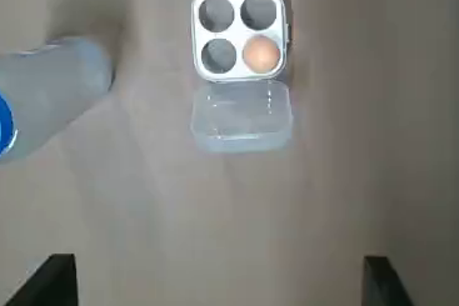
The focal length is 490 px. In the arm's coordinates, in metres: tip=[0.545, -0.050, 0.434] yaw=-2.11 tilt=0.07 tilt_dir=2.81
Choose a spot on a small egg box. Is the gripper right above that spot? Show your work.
Small egg box: at (228, 16)
Spot straight below the gripper: (242, 81)
Error right in the image ≈ -0.014 m
Error up in the image ≈ 0.073 m
Image right, in the arm's axes = (cos(yaw), sin(yaw)) = (cos(-2.11), sin(-2.11)) = (-0.513, -0.858)
Image up, in the arm's axes = (-sin(yaw), cos(yaw)) = (0.858, -0.513)
Move = error right × image right + error up × image up = -0.014 × (-0.513, -0.858) + 0.073 × (0.858, -0.513) = (0.070, -0.025) m
Target = tip + move = (0.545, -0.050) + (0.070, -0.025) = (0.615, -0.075) m
Distance to move = √(0.070² + (-0.025)²) = 0.074 m
Lined up (within 0.02 m)? 0.074 ≥ 0.02, so no
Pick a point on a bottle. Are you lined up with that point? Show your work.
Bottle: at (0, 105)
Spot straight below the gripper: (242, 81)
Error right in the image ≈ -0.175 m
Error up in the image ≈ 0.013 m (measured parallel to the ground, though from here the point appears below the landing spot)
Image right, in the arm's axes = (cos(yaw), sin(yaw)) = (cos(-2.11), sin(-2.11)) = (-0.513, -0.858)
Image up, in the arm's axes = (-sin(yaw), cos(yaw)) = (0.858, -0.513)
Move = error right × image right + error up × image up = -0.175 × (-0.513, -0.858) + 0.013 × (0.858, -0.513) = (0.101, 0.143) m
Target = tip + move = (0.545, -0.050) + (0.101, 0.143) = (0.646, 0.093) m
Distance to move = √(0.101² + 0.143²) = 0.175 m
Lined up (within 0.02 m)? 0.175 ≥ 0.02, so no
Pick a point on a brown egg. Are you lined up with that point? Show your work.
Brown egg: at (262, 51)
Spot straight below the gripper: (242, 81)
Error right in the image ≈ 0.022 m
Error up in the image ≈ 0.035 m
Image right, in the arm's axes = (cos(yaw), sin(yaw)) = (cos(-2.11), sin(-2.11)) = (-0.513, -0.858)
Image up, in the arm's axes = (-sin(yaw), cos(yaw)) = (0.858, -0.513)
Move = error right × image right + error up × image up = 0.022 × (-0.513, -0.858) + 0.035 × (0.858, -0.513) = (0.019, -0.037) m
Target = tip + move = (0.545, -0.050) + (0.019, -0.037) = (0.564, -0.087) m
Distance to move = √(0.019² + (-0.037)²) = 0.042 m
Lined up (within 0.02 m)? 0.042 ≥ 0.02, so no
